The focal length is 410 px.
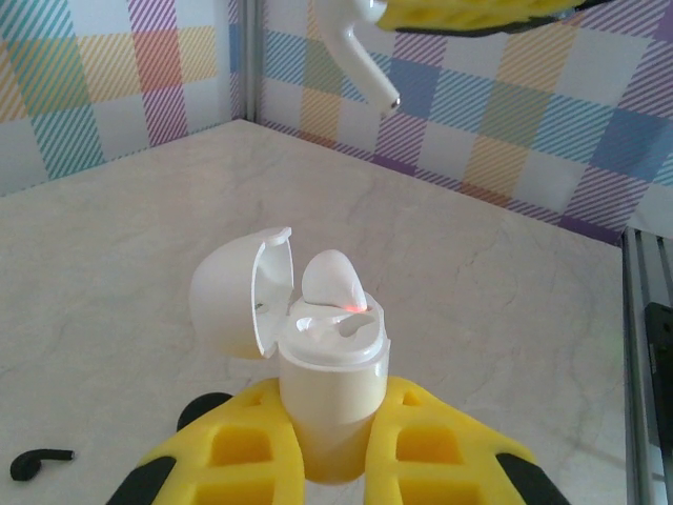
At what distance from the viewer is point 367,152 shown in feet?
2.675

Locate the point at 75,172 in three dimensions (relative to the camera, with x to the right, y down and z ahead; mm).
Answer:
(-379, -122, 607)

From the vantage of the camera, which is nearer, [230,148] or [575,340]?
[575,340]

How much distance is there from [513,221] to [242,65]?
0.597m

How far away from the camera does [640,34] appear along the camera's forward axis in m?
0.538

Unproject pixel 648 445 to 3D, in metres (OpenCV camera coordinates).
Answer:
(0.255, 0.154, 0.328)

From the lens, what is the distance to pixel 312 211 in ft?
1.863

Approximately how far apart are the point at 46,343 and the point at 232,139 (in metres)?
0.497

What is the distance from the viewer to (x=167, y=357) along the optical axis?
1.133 feet

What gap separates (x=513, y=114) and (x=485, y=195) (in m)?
0.144

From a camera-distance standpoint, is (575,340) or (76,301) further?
(575,340)

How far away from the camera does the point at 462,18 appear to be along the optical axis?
101 millimetres

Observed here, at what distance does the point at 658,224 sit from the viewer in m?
0.622

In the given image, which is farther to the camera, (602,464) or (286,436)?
(602,464)

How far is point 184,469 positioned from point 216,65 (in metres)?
0.841

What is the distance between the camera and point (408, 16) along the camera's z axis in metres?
0.094

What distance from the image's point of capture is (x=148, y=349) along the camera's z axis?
34.9cm
